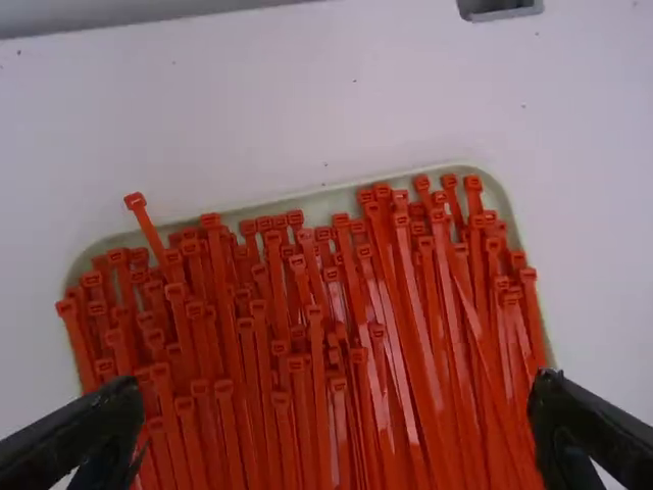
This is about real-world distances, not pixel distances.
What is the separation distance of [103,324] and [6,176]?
10.2cm

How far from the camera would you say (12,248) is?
0.705 ft

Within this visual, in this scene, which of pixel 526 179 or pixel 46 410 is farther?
pixel 526 179

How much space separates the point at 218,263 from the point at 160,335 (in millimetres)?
47

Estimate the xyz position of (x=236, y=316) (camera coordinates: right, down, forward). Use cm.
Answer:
(-5.4, 3.7, 21.7)

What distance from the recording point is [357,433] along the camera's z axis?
0.218 meters

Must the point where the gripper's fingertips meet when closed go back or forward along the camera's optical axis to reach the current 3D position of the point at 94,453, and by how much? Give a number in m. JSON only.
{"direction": "back", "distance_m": 0.018}

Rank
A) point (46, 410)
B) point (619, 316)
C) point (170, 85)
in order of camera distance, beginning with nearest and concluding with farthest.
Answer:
point (46, 410), point (170, 85), point (619, 316)

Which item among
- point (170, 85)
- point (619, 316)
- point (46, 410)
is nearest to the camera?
point (46, 410)

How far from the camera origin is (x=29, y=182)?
221 mm

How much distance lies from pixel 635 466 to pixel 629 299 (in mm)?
255

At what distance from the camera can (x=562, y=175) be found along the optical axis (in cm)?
27.3

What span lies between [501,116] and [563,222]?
0.083 metres

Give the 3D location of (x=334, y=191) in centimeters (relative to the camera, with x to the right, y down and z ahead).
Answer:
(-0.1, -3.4, 24.0)

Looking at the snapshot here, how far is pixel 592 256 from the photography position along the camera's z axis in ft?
0.877

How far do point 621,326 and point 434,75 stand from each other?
0.211 m

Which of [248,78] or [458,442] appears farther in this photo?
[248,78]

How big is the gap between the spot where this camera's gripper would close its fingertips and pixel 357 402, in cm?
13.5

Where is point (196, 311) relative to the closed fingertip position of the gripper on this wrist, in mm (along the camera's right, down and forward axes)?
(-73, -2, 112)

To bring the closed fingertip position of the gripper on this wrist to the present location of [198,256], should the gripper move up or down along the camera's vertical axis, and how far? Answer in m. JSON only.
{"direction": "up", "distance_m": 0.030}

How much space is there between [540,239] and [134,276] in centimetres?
25.1

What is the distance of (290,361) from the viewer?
214 mm

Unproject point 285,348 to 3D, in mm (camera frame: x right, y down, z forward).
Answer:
(-27, 54, 217)

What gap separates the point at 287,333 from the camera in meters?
0.220

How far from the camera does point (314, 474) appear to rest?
0.213 metres

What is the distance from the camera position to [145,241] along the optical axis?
218 mm
